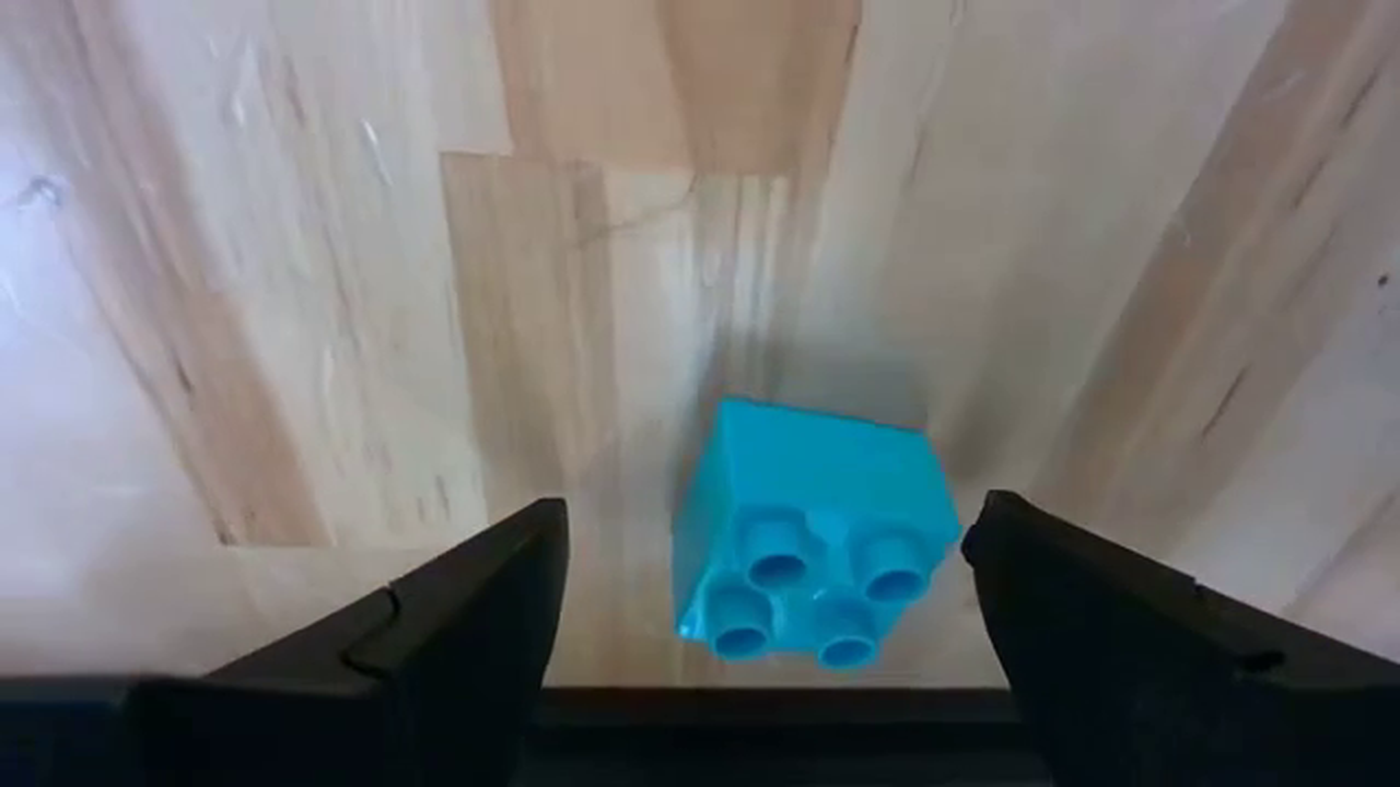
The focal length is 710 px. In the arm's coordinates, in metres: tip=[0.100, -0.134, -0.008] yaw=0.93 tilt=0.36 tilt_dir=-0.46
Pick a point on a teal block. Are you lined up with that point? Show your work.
Teal block: pixel (814, 536)
Where the gripper would land: (771, 523)
Error right in the picture ≈ 0.003 m
Error up in the picture ≈ 0.016 m
Picture right, in the arm's axes = (cos(yaw), sin(yaw)) = (cos(0.93), sin(0.93)) = (0.598, 0.802)
Picture up, in the arm's axes = (-sin(yaw), cos(yaw)) = (-0.802, 0.598)
Move = error right × picture right + error up × picture up = 0.003 × (0.598, 0.802) + 0.016 × (-0.802, 0.598) = (-0.011, 0.012) m
Goal = tip + move = (0.100, -0.134) + (-0.011, 0.012) = (0.089, -0.122) m
Distance to move = √((-0.011)² + 0.012²) = 0.016 m
Lined up (within 0.02 m)? 0.016 < 0.02, so yes
